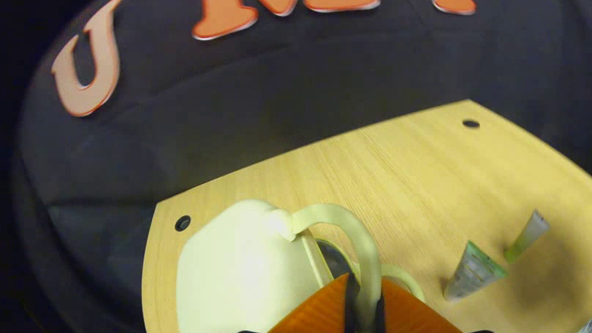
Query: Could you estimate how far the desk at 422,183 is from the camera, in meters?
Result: 0.402 m.
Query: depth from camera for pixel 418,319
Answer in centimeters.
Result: 6.9 cm.
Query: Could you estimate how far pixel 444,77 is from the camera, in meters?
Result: 0.467 m.
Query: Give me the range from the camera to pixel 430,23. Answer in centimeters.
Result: 37.3 cm.
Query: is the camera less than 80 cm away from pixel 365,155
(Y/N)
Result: Y.
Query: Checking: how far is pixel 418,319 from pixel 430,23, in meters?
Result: 0.595 m.
